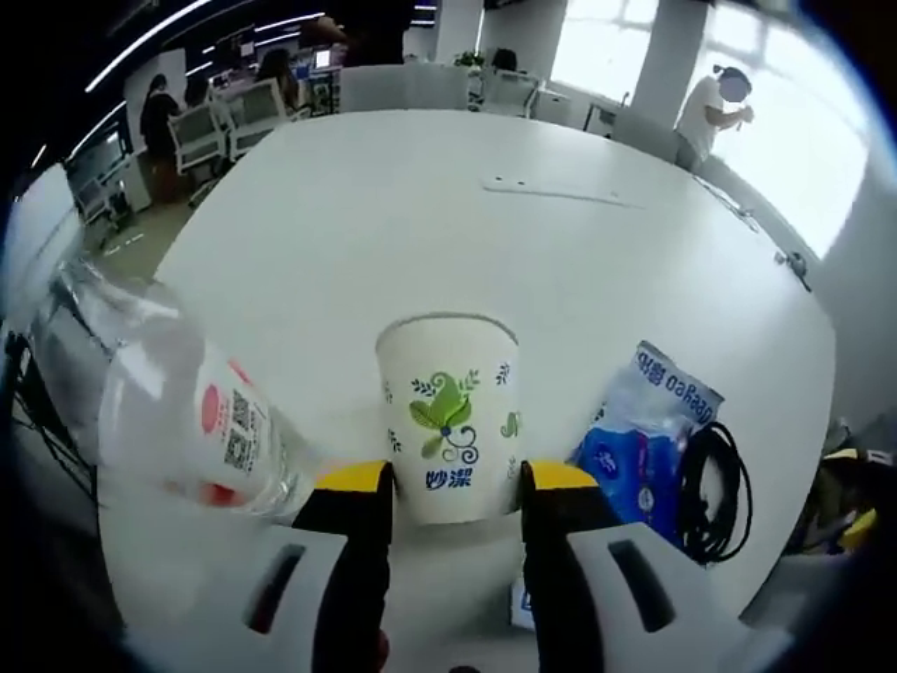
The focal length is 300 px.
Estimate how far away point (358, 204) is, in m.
0.310
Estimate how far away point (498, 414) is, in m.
0.105
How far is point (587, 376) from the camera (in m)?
0.202
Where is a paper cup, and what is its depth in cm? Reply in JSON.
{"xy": [446, 363], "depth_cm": 10.5}
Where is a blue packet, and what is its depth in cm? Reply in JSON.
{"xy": [655, 405], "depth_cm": 17.5}
